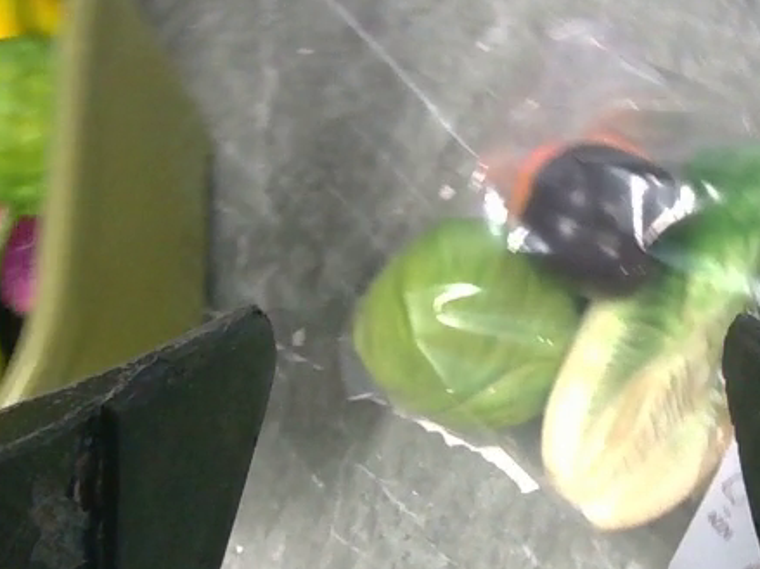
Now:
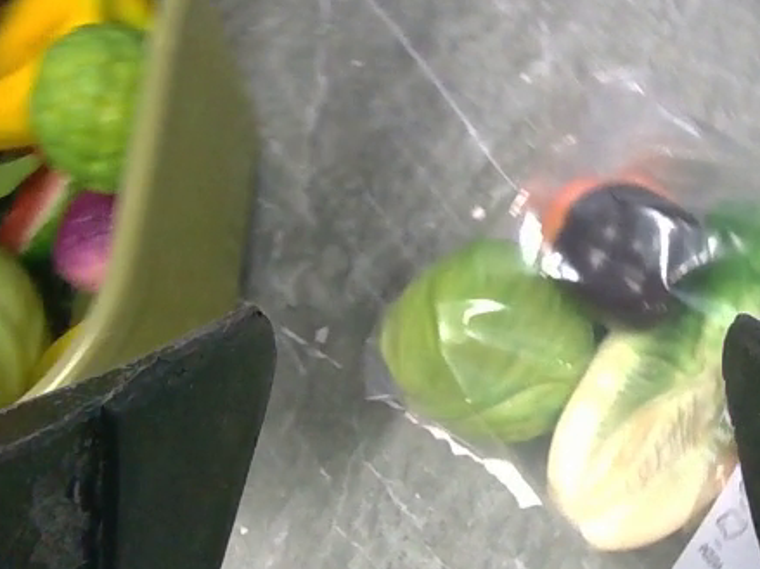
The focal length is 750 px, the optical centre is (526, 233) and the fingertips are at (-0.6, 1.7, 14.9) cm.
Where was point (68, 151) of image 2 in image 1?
out of view
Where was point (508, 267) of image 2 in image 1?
[475, 246]
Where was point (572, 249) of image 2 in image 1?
[539, 221]
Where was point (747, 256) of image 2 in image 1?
[725, 207]
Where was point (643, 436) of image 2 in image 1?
[636, 408]
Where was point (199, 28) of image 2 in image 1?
[117, 30]
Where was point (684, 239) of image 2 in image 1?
[657, 196]
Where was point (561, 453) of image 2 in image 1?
[554, 434]
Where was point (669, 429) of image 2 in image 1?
[663, 397]
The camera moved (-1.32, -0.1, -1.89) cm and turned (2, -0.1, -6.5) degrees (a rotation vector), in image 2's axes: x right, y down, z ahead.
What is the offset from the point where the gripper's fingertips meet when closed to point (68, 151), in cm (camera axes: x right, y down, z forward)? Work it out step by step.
Match in image 1: out of view, so can't triangulate
Depth by eye ≈ 30.4 cm
Right of the camera ≈ -18.8 cm
Down from the camera ≈ -3.4 cm
From the fingertips = (right, down, depth) - fingertips = (-18.8, -3.4, 30.4) - (-0.6, 1.7, 14.9) = (-18.2, -5.1, 15.5) cm
Is that point where the fingertips would close? no
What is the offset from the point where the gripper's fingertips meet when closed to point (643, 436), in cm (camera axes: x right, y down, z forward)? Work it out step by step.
Match in image 1: (636, 408)
Lens distortion: small
Corrected for the turn = (636, 408) rotated by (-2, 0.1, 6.5) degrees = (616, 447)
Shift in x = 616 - 643 = -27 px
Pixels from centre = 616 - 526 = 90 px
Depth = (focal length · move right - pixels from centre · move ahead) / shift = (750 · (-1.32) - 90 · (-1.89)) / (-27) = (-990 - (-170.1)) / (-27) = -819.9 / (-27) = 30.4 cm
Right of the camera = (x - centre x) · depth / focal length = (643 - 526) · 30.4 / 750 = 4.7 cm
Down from the camera = (y - centre y) · depth / focal length = (436 - 233) · 30.4 / 750 = 8.2 cm
From the fingertips = (right, down, depth) - fingertips = (4.7, 8.2, 30.4) - (-0.6, 1.7, 14.9) = (5.3, 6.5, 15.5) cm
Is that point where the fingertips would close? no
